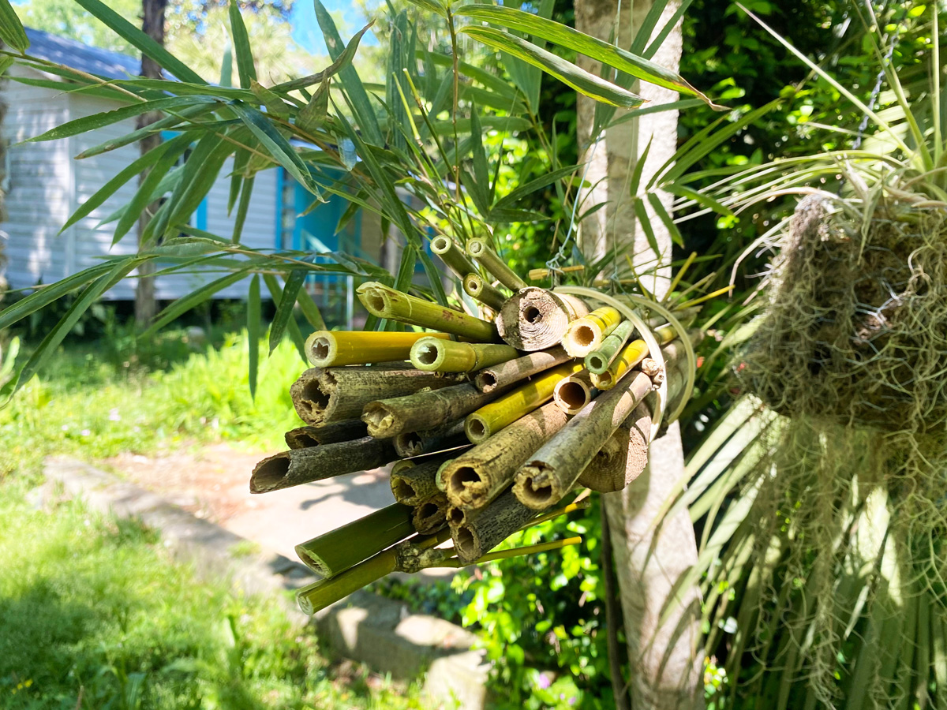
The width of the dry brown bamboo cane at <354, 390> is three centimetres.
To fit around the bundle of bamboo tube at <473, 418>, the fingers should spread eighteen centimetres.
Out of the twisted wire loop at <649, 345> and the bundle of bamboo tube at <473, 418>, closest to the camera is the bundle of bamboo tube.
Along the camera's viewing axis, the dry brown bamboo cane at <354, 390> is forty-two centimetres out.
